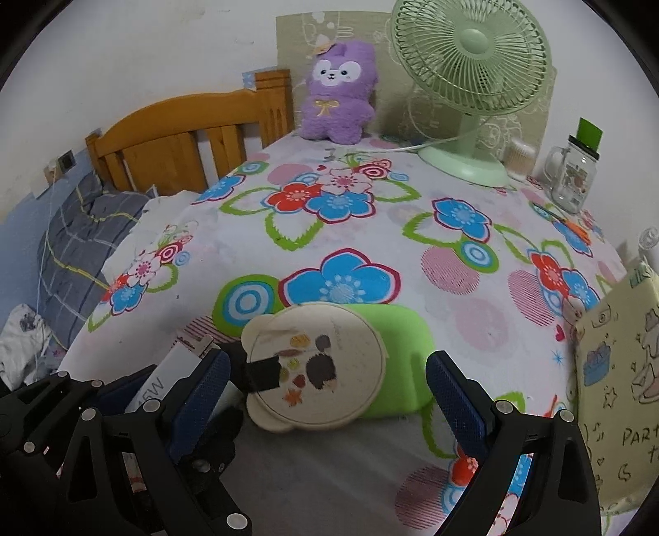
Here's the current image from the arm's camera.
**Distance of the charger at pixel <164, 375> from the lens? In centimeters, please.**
11.0 cm

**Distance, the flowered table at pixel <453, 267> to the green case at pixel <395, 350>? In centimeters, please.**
10.1 cm

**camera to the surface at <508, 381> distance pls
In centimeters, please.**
12.7 cm

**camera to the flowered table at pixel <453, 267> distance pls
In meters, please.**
0.196 m

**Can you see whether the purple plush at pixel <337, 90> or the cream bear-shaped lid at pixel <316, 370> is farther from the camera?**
the purple plush

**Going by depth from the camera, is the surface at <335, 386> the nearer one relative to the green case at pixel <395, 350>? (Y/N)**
Y

